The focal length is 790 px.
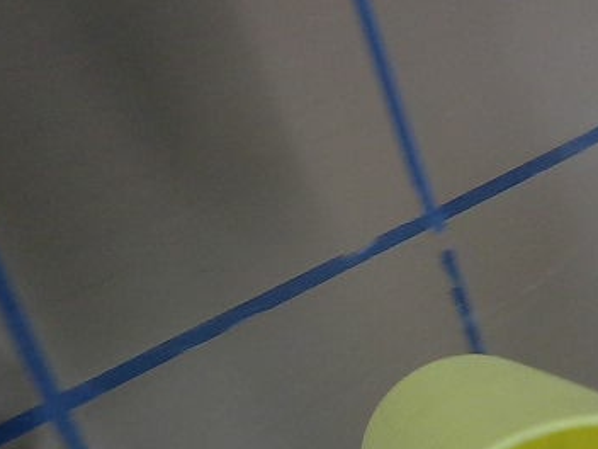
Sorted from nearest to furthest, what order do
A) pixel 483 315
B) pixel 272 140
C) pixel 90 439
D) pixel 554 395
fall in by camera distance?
pixel 554 395 → pixel 90 439 → pixel 272 140 → pixel 483 315

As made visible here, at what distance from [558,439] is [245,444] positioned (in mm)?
275

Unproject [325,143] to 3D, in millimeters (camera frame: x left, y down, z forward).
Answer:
(-15, -47, 462)

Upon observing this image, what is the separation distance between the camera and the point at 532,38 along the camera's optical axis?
0.51m

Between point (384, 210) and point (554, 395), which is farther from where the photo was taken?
point (384, 210)

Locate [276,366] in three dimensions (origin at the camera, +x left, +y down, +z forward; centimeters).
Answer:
(1.3, 8.2, 44.7)

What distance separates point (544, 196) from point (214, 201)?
8.73 inches

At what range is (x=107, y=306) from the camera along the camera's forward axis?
1.362 ft

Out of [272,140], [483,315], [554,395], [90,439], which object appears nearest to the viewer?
[554,395]

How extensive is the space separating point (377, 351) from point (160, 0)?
0.765ft

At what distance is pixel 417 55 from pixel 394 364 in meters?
0.19

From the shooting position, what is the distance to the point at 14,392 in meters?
0.40

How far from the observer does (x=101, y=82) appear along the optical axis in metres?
0.41

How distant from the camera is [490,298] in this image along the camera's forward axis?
1.641ft

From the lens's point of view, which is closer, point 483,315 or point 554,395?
point 554,395

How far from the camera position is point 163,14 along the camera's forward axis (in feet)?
1.40

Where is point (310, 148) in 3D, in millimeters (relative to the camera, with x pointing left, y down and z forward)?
(-6, -43, 458)

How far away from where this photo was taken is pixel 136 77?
0.42 m

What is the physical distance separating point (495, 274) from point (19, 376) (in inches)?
11.46

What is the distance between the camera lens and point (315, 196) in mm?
459

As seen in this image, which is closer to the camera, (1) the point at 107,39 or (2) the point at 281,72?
(1) the point at 107,39

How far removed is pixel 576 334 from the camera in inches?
20.71

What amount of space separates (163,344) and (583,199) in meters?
0.29
